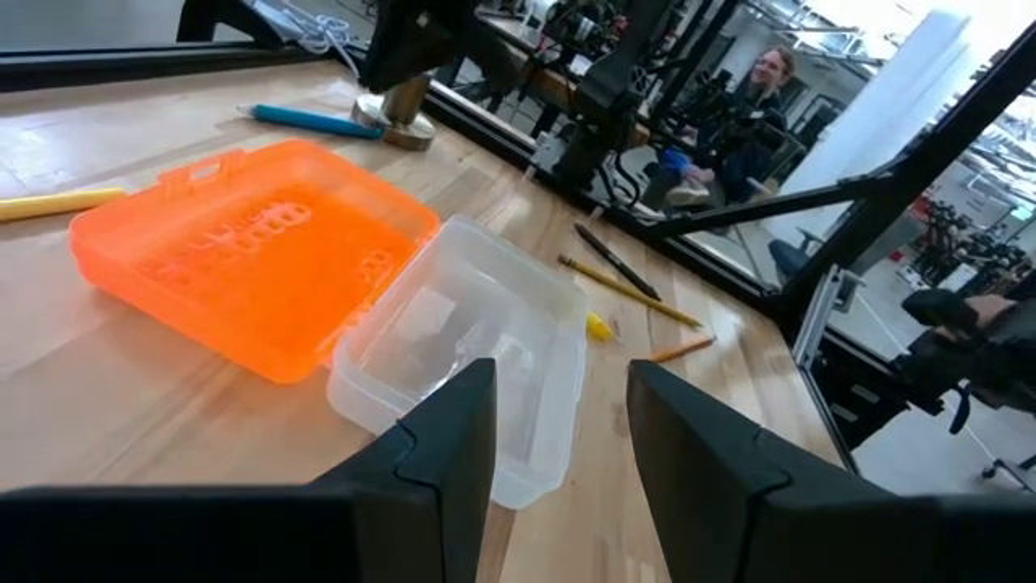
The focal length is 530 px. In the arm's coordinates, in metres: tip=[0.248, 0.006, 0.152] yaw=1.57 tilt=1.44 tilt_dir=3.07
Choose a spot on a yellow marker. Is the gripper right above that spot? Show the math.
Yellow marker: at (26, 208)
Spot straight below the gripper: below the image
Error right in the image ≈ -0.232 m
Error up in the image ≈ 0.178 m
Image right, in the arm's axes = (cos(yaw), sin(yaw)) = (cos(1.57), sin(1.57)) = (0.001, 1.000)
Image up, in the arm's axes = (-sin(yaw), cos(yaw)) = (-1.000, 0.001)
Move = error right * image right + error up * image up = -0.232 * (0.001, 1.000) + 0.178 * (-1.000, 0.001) = (-0.178, -0.232) m
New position = tip + move = (0.248, 0.006) + (-0.178, -0.232) = (0.070, -0.226) m
Distance to move = sqrt((-0.178)^2 + (-0.232)^2) = 0.292 m
Lined up (within 0.02 m)? 0.292 >= 0.02, so no
